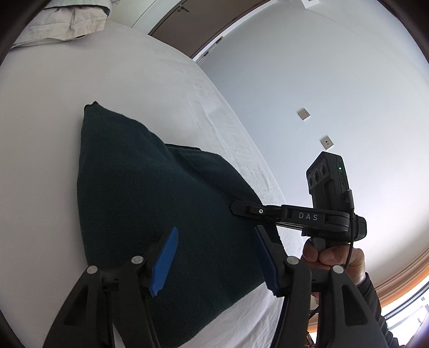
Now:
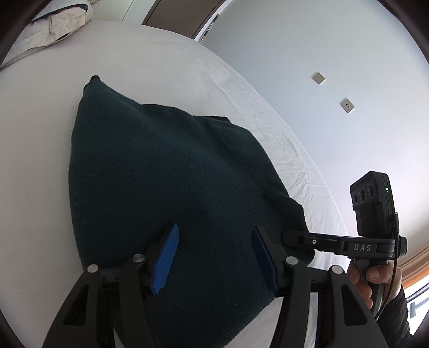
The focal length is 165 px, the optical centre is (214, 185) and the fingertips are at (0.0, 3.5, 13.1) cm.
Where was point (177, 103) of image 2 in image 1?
[170, 133]
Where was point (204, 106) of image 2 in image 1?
[194, 138]
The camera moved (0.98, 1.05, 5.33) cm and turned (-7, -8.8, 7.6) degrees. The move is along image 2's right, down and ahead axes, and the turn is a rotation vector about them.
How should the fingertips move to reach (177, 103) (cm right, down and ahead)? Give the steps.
Match in image 1: (170, 133)
Lens distortion: too large to triangulate
Depth by eye ≈ 26.0 cm
Right of the camera ≈ -6.6 cm
Down from the camera ≈ -14.6 cm
Offset = (right, down, depth) - fingertips = (-6.6, -14.6, 26.0) - (0.0, 3.5, 13.1) = (-6.6, -18.1, 12.9) cm
Would closing now pinch that exact spot? no
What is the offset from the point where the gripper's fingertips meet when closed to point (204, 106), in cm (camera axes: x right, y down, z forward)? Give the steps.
Match in image 1: (194, 138)
Lens distortion: too large to triangulate
Depth by eye ≈ 30.5 cm
Right of the camera ≈ -2.0 cm
Down from the camera ≈ -16.1 cm
Offset = (right, down, depth) - fingertips = (-2.0, -16.1, 30.5) - (0.0, 3.5, 13.1) = (-2.0, -19.6, 17.4) cm
Would closing now pinch that exact spot? no
